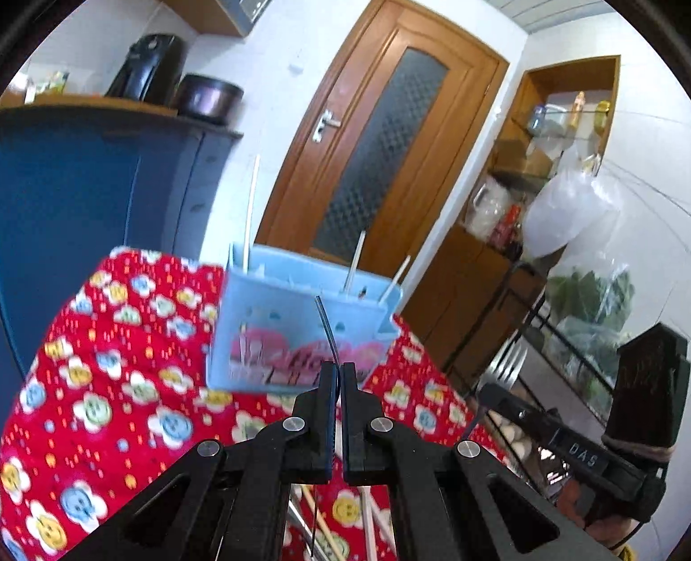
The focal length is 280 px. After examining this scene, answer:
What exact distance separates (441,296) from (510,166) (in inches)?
28.49

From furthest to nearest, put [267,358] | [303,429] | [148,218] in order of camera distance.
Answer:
[148,218]
[267,358]
[303,429]

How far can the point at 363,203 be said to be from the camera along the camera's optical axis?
142.7 centimetres

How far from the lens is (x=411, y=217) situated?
1461mm

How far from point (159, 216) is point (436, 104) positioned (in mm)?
1400

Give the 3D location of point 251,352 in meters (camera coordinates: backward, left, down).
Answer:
(-0.229, 0.083, 0.063)

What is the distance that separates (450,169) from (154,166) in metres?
1.374

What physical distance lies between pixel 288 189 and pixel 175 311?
115.7 centimetres

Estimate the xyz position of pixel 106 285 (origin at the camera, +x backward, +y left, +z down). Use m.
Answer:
(-0.275, 0.329, 0.001)

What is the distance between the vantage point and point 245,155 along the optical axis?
1.251 m

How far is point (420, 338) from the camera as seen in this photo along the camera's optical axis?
126.6cm

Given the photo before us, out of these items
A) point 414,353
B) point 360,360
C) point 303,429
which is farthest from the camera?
point 414,353

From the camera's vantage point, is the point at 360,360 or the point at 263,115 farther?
the point at 263,115

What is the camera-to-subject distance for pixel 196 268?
404 mm

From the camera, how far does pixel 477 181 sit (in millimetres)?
1272

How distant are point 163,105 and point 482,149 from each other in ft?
5.024

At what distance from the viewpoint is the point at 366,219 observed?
146.5 centimetres

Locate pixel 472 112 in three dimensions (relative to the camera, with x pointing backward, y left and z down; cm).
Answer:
(-121.8, -70.8, -95.1)

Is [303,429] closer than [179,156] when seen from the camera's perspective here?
Yes

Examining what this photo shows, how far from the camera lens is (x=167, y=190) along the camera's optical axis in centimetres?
76.6

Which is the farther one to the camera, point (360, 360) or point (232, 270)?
point (360, 360)

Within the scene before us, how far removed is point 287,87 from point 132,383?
4.667ft

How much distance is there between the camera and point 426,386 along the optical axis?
40.1 centimetres
